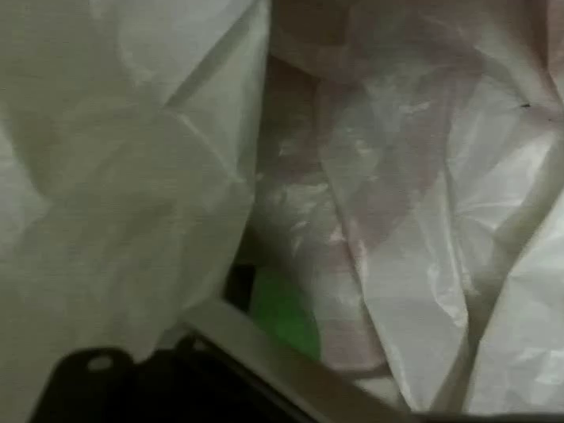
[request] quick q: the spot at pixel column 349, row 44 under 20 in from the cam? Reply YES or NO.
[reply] YES
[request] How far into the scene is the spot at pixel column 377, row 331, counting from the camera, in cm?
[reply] About 24.1 cm
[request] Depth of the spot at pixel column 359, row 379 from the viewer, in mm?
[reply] About 251 mm
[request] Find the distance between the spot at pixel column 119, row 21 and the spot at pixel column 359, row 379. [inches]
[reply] About 6.8 in
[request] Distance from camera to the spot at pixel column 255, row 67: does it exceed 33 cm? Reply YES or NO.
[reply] NO
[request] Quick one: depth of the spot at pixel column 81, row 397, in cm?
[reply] About 9.5 cm
